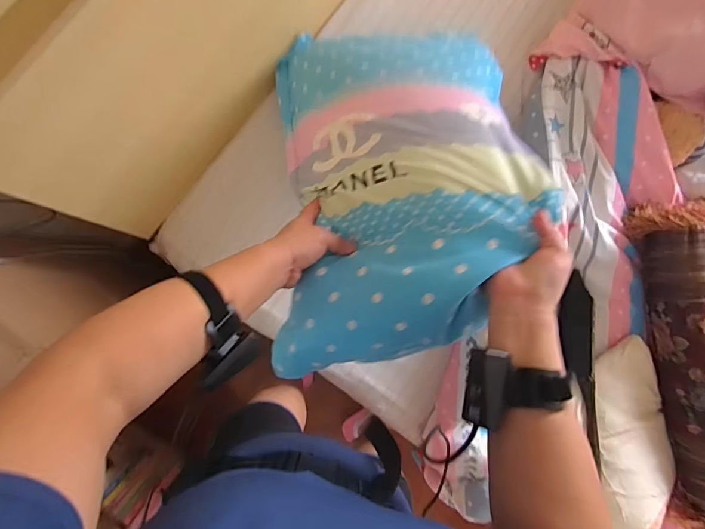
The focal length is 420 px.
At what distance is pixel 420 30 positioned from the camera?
2.807 feet

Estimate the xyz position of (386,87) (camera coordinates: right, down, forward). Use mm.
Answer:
(50, -262, 618)

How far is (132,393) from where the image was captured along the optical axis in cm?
32.1

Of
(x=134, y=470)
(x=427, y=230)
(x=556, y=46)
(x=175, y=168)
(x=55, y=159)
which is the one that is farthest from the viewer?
(x=134, y=470)

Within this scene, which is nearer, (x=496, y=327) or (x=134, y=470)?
(x=496, y=327)

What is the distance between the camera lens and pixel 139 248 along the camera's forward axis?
979 mm

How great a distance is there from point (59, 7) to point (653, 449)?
1.12 metres

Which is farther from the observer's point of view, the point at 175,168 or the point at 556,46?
the point at 556,46

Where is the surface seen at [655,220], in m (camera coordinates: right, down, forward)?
(0.583, -0.085, 0.804)

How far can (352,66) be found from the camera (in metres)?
0.67

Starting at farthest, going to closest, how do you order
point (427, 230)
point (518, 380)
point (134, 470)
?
1. point (134, 470)
2. point (427, 230)
3. point (518, 380)

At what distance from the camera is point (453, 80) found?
62.2 centimetres

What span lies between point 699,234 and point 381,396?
66.3 centimetres

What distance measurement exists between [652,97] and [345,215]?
0.67 m

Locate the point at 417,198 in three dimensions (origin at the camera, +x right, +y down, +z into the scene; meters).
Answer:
(0.073, -0.074, 0.470)

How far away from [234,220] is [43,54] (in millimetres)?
445

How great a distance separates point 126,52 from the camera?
1.709ft

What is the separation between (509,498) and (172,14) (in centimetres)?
66.7

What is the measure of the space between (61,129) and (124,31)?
0.460 ft

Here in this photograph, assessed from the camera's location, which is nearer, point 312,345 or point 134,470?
point 312,345

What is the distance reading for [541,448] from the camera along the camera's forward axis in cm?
36.2

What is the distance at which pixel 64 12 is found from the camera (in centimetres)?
43.2

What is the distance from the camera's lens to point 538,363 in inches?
15.22
